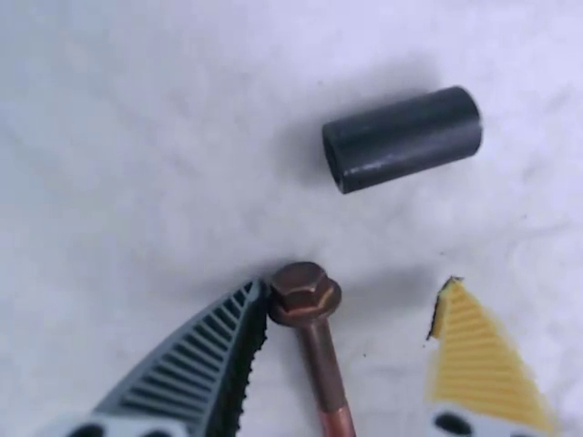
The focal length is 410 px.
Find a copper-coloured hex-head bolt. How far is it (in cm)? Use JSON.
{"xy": [307, 297], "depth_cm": 11.9}
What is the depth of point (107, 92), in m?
0.107
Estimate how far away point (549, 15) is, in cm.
11.8
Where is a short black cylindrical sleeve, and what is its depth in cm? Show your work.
Pixel: (402, 138)
Edge pixels: (327, 161), (479, 115)
Size in pixels = √((479 − 327)² + (161 − 115)²) = 159 px
Physical size ≈ 4.1 cm
Depth = focal length × physical size / size in pixels = 410 × 4.1 / 159 = 10.6 cm
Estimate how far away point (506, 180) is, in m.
0.130
